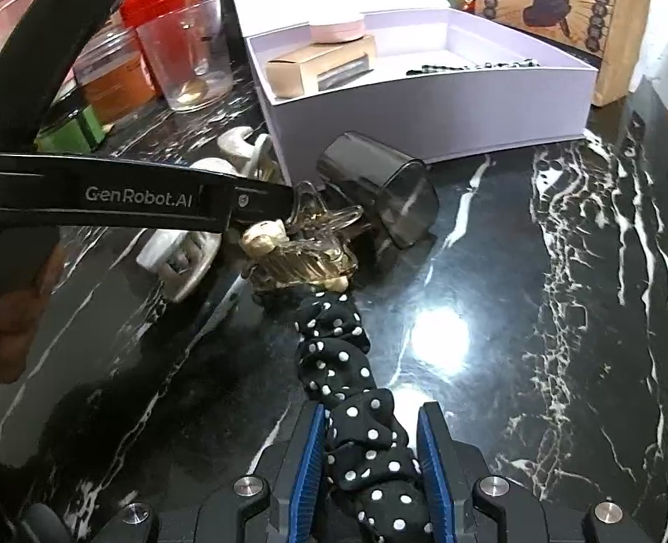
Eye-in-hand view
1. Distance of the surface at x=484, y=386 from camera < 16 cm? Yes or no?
Yes.
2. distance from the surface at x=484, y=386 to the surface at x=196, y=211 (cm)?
11.7
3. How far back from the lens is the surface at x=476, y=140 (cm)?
21.7
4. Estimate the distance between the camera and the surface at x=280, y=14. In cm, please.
33.1
